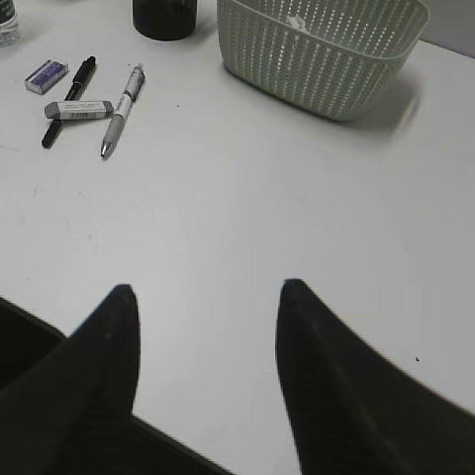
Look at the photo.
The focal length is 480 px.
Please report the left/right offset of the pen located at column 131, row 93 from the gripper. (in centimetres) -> left by 7.4
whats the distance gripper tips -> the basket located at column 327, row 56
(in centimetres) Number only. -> 39.3
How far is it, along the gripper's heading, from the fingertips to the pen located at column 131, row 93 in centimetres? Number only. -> 40.8
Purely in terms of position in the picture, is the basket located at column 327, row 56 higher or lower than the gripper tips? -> higher
